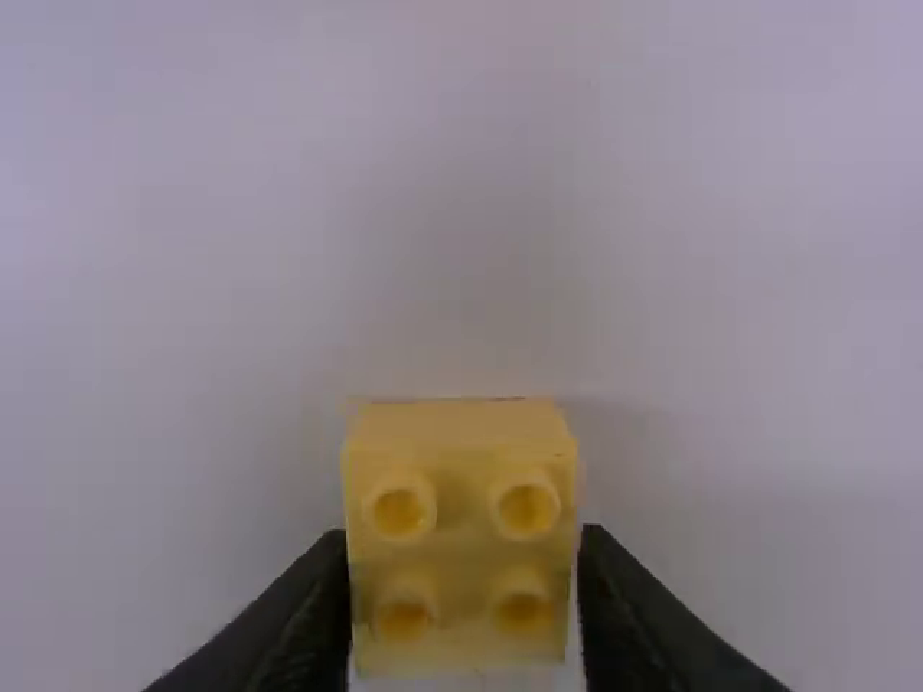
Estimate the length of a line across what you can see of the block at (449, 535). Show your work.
True span ≈ 3.1 cm
Edge pixels: (348, 540), (575, 530)
Apparent span = √((575 − 348)² + (540 − 530)²) = 227 px
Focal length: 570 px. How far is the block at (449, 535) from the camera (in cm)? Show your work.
Distance from the camera = focal length × true span / apparent span = 570 × 3.1 / 227 = 7.8 cm
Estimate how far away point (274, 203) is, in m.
0.086
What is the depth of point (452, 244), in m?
0.088
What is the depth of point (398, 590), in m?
0.078
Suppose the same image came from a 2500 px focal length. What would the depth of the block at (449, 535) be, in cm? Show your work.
Distance from the camera = focal length × true span / apparent span = 2500 × 3.1 / 227 = 34.1 cm
